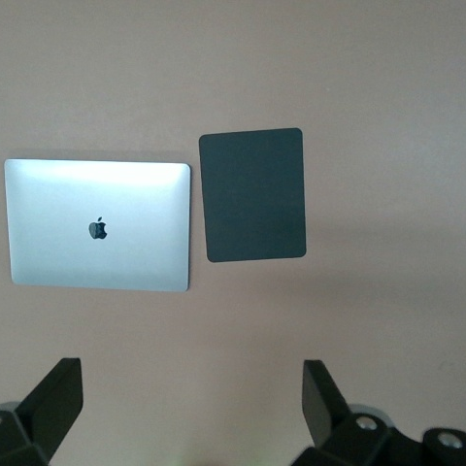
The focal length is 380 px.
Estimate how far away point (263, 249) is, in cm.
62.9
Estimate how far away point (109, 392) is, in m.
0.683
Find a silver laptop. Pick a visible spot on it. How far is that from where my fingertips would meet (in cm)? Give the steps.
Where the fingertips would meet: at (192, 379), depth ≈ 16.4 cm
Silver laptop: at (92, 223), depth ≈ 62.4 cm
Forward = object depth - fingertip depth = 62.4 - 16.4 = 46.0 cm
Right of the fingertips ≈ -19.4 cm
Down from the fingertips ≈ -8.4 cm
Total distance = √(forward² + right² + down²) = √(46.0² + (-19.4)² + (-8.4)²) = 50.6 cm
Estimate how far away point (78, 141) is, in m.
0.612
